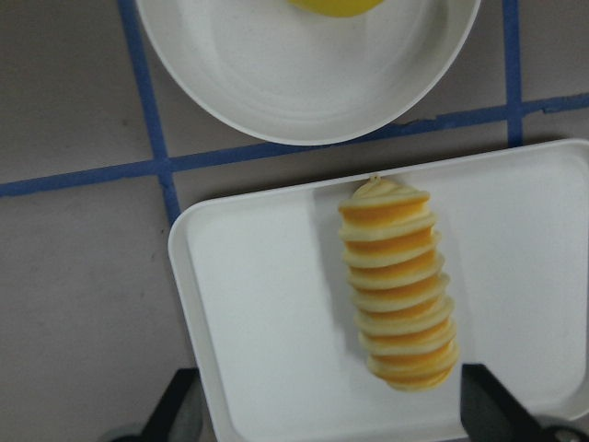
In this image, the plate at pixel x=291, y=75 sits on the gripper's left.
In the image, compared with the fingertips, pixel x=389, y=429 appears lower.
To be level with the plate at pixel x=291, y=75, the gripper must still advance 12.7 cm.
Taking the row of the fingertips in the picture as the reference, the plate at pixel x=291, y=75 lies above it.
